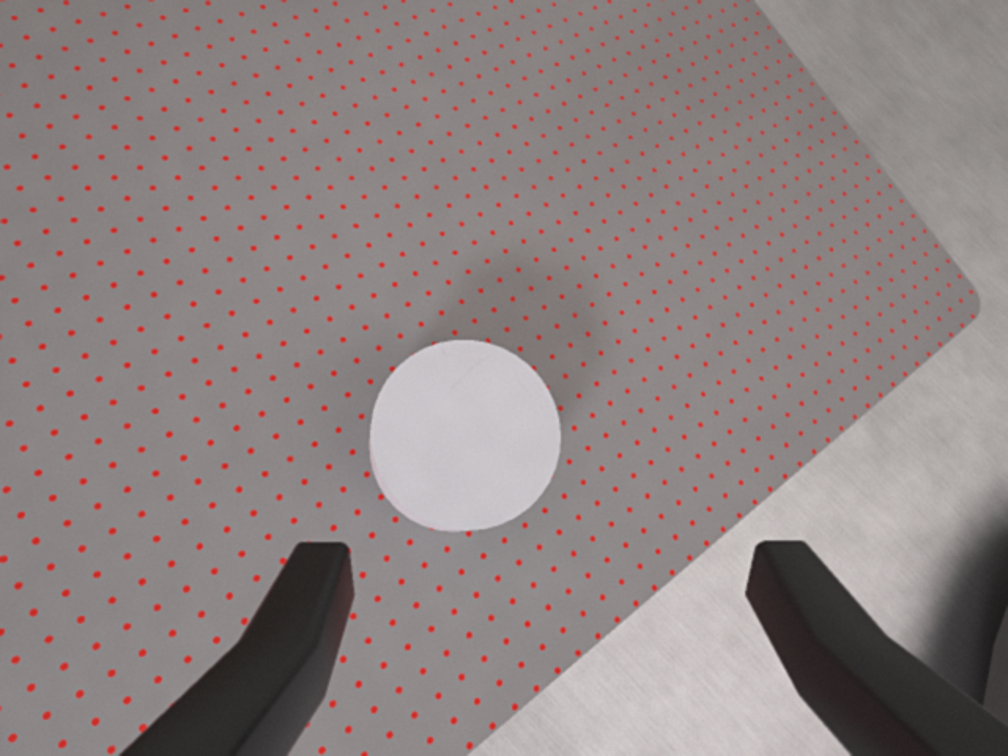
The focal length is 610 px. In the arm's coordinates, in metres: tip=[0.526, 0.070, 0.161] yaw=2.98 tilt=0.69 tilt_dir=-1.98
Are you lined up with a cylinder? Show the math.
Cylinder: at (463, 437)
Going straight down, the gripper lands at: (464, 557)
Error right in the image ≈ -0.004 m
Error up in the image ≈ 0.033 m
Image right, in the arm's axes = (cos(yaw), sin(yaw)) = (cos(2.98), sin(2.98)) = (-0.987, 0.161)
Image up, in the arm's axes = (-sin(yaw), cos(yaw)) = (-0.161, -0.987)
Move = error right × image right + error up × image up = -0.004 × (-0.987, 0.161) + 0.033 × (-0.161, -0.987) = (-0.001, -0.033) m
Target = tip + move = (0.526, 0.070) + (-0.001, -0.033) = (0.525, 0.037) m
Length of the move = √((-0.001)² + (-0.033)²) = 0.033 m
Lined up (within 0.02 m)? 0.033 ≥ 0.02, so no
